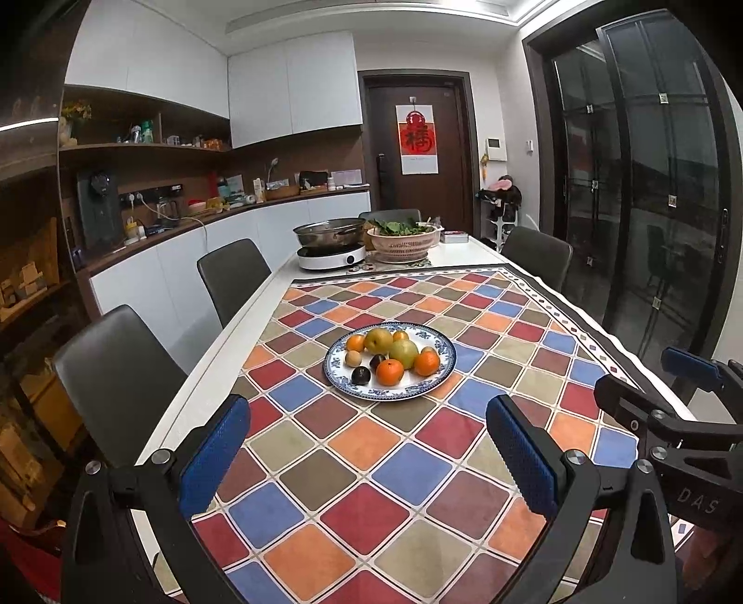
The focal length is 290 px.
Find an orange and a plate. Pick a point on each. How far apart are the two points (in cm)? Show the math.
Orange: pixel (426, 364), depth ~ 41.7 cm
Plate: pixel (411, 386), depth ~ 40.6 cm
Difference in the image plane ~ 4.0 cm
Depth difference = 41.7 - 40.6 = 1.1 cm
Distance = sqrt(difference in the image plane**2 + depth difference**2) = sqrt(4.0**2 + 1.1**2) = 4.1 cm
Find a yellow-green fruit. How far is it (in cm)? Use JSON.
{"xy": [403, 351], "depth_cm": 43.8}
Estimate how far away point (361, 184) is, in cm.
214.8
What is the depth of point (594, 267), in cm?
139.9
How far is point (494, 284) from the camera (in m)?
0.745
